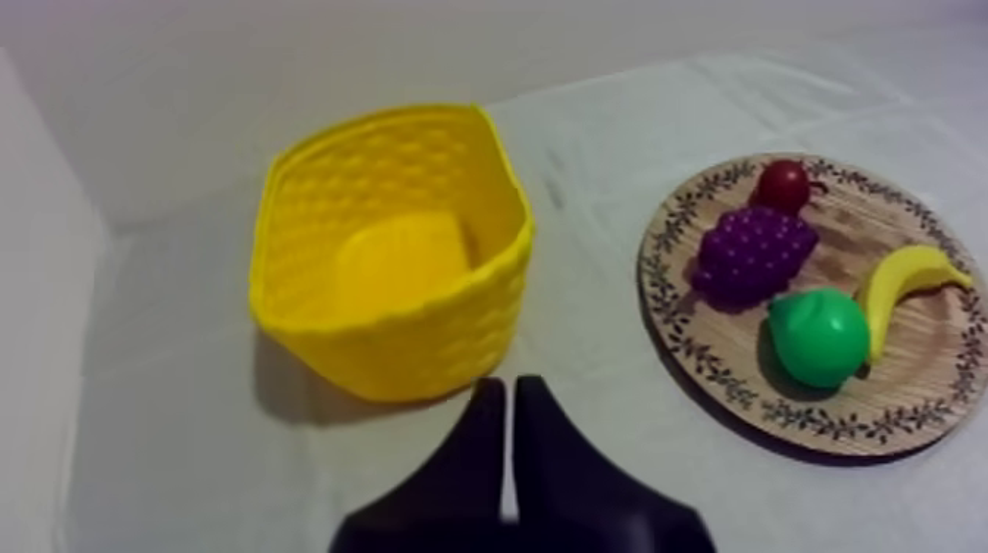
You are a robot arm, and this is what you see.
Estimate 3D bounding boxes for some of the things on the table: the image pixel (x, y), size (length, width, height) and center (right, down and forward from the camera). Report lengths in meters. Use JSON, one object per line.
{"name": "yellow basket", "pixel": [346, 178], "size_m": [0.240, 0.194, 0.116], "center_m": [-0.076, -0.022, 0.438]}

